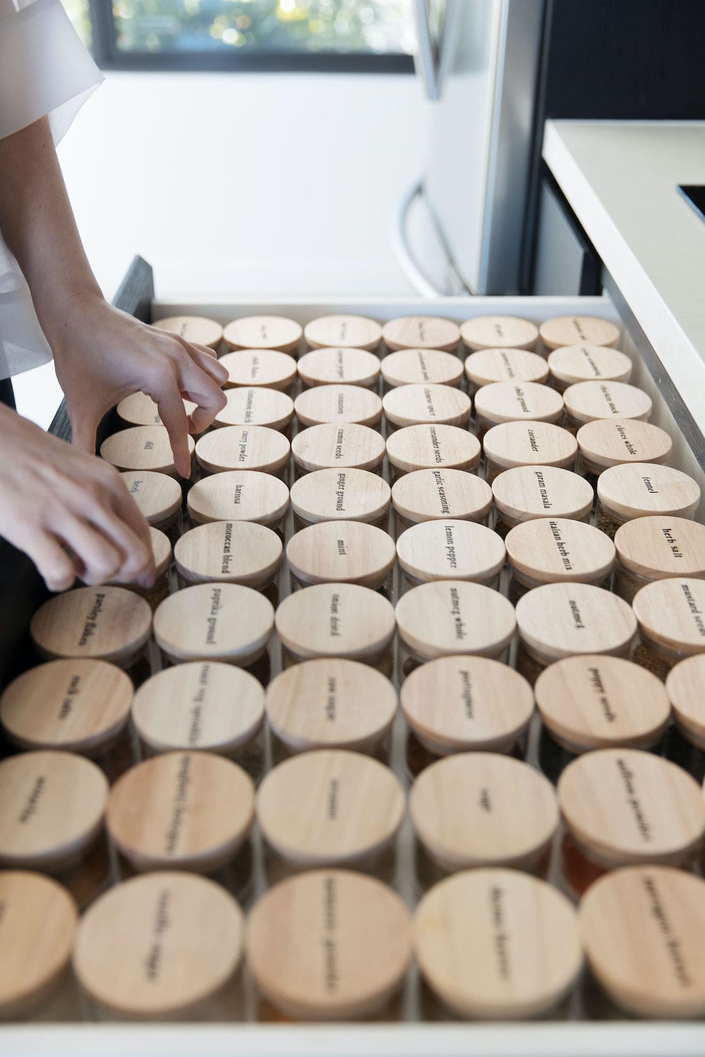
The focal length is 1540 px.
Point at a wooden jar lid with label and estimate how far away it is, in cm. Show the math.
Location: (157, 945)
Edges: (77, 977), (240, 913)
Apparent size = √((240 - 77)² + (977 - 913)²) = 175 px
Physical size ≈ 6.2 cm
Distance = focal length · physical size / apparent size = 1540 · 6.2 / 175 = 54.6 cm
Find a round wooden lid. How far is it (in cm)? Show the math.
Location: (498, 943)
Edges: (413, 920), (580, 968)
Apparent size = √((580 - 413)² + (968 - 920)²) = 174 px
Physical size ≈ 6.1 cm
Distance = focal length · physical size / apparent size = 1540 · 6.1 / 174 = 54.0 cm
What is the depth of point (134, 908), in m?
0.56
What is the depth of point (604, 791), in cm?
60.2
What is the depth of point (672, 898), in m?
0.56
